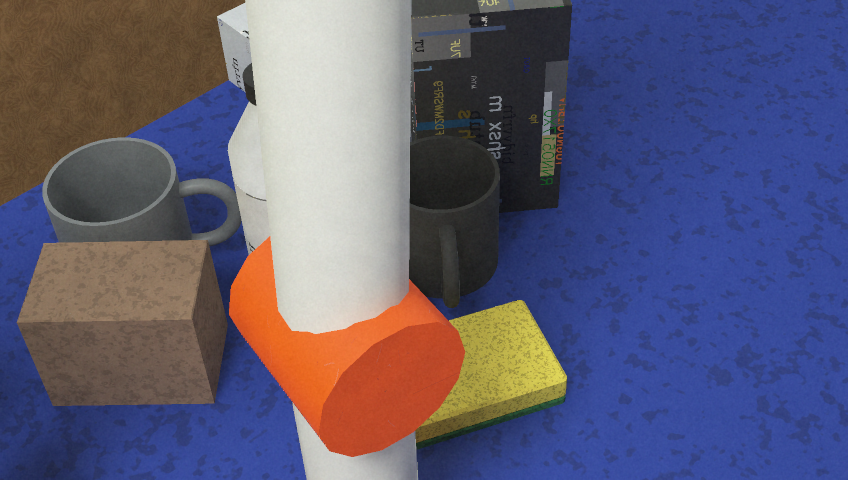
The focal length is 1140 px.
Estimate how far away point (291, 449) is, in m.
0.665
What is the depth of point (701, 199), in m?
0.803
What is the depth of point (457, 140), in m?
0.738
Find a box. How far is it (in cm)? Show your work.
Location: (125, 323)
Edge pixels: (121, 242), (123, 404)
Span in the image = √((123 − 121)² + (404 − 242)²) = 162 px
Real span ≈ 9.8 cm
Distance from the camera = focal length × real span / span in the image = 1140 × 9.8 / 162 = 69.0 cm
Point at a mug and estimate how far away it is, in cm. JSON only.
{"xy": [456, 230], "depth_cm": 70.2}
